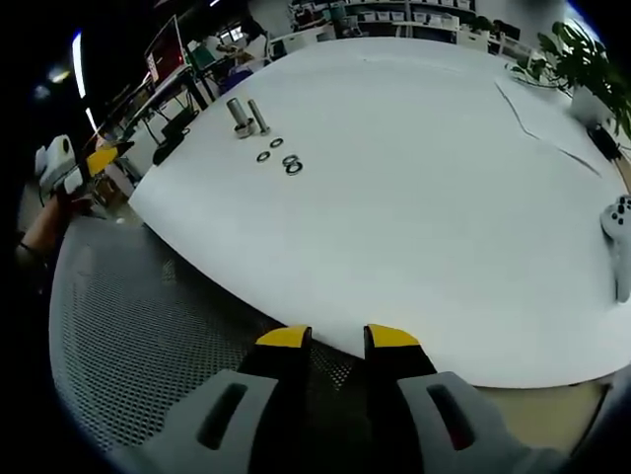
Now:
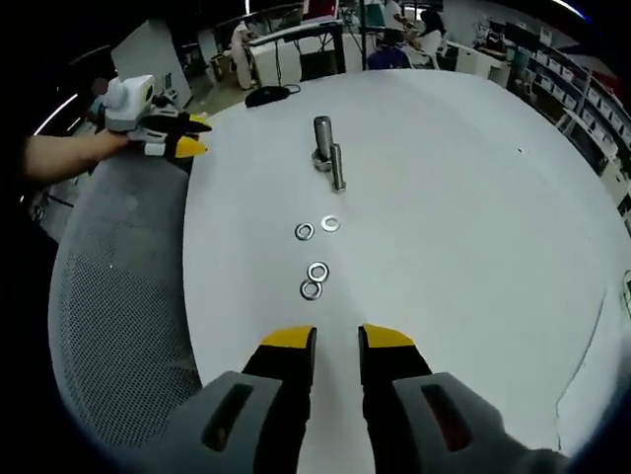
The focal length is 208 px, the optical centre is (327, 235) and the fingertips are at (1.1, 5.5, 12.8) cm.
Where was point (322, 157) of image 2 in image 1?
[243, 125]
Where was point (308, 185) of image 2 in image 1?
[243, 151]
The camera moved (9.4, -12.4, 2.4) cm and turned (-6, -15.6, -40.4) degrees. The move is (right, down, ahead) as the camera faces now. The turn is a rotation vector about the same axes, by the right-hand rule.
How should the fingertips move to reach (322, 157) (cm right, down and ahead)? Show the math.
Same point in image 1: (243, 125)
Lens distortion: significant, but it mostly cancels in the depth
With the camera's turn undone = (243, 125) rotated by (6, 15.6, 40.4) degrees = (397, 88)
Shift in x = 397 - 322 = 75 px
Pixels from centre = 397 - 327 = 70 px
Depth = (focal length * move right - pixels from centre * move ahead) / shift = (208 * 9.4 - 70 * 2.4) / 75 = (1955.2 - 168) / 75 = 1787.2 / 75 = 23.8 cm
Right of the camera ~ -0.5 cm
Down from the camera ~ -9.4 cm
From the fingertips = (right, down, depth) - fingertips = (-0.5, -9.4, 23.8) - (1.1, 5.5, 12.8) = (-1.6, -14.9, 11.0) cm
If I closed now, would that point be between the fingertips? no
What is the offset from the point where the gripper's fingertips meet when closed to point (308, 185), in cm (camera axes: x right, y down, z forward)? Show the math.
Same point in image 1: (243, 151)
Lens distortion: too large to triangulate
Depth by eye ~ 24.4 cm
Right of the camera ~ -2.3 cm
Down from the camera ~ -6.1 cm
From the fingertips = (right, down, depth) - fingertips = (-2.3, -6.1, 24.4) - (1.1, 5.5, 12.8) = (-3.4, -11.6, 11.6) cm
If I closed now, would that point be between the fingertips? no
